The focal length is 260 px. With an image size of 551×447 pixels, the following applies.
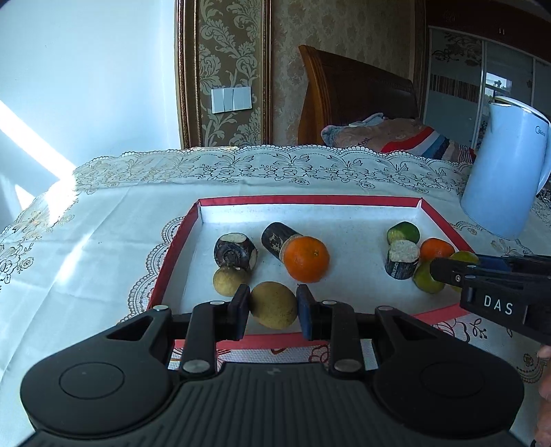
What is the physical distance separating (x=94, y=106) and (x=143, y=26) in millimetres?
293

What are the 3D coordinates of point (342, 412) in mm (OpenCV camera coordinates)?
(15, 39, 43)

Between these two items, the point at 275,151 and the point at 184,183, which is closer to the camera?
the point at 184,183

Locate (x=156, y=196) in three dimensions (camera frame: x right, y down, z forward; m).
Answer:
(-0.188, -0.053, 0.389)

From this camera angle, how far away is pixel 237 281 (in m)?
0.215

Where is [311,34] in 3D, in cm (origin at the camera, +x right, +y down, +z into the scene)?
(19.4, -97.4, 101.2)

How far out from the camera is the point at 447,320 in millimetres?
196

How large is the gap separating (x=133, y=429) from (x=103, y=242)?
1.040 ft

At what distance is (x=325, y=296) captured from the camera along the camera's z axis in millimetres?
230

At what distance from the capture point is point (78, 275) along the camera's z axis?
0.233 metres

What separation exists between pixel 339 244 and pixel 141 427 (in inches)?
10.90

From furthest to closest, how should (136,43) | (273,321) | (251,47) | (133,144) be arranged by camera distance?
1. (251,47)
2. (133,144)
3. (136,43)
4. (273,321)

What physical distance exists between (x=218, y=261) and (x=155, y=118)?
0.703 metres

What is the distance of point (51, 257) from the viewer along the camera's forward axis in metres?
0.253

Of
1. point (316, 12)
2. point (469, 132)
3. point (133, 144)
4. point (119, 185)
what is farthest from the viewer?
point (469, 132)

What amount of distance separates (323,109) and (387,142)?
33.3cm

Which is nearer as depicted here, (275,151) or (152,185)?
(152,185)

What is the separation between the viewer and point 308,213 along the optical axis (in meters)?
0.328

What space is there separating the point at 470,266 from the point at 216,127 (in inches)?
35.00

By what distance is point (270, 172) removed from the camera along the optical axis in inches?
18.65

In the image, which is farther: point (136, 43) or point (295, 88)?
point (295, 88)

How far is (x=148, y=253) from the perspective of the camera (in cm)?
27.4

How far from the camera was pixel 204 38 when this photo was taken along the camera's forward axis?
658mm
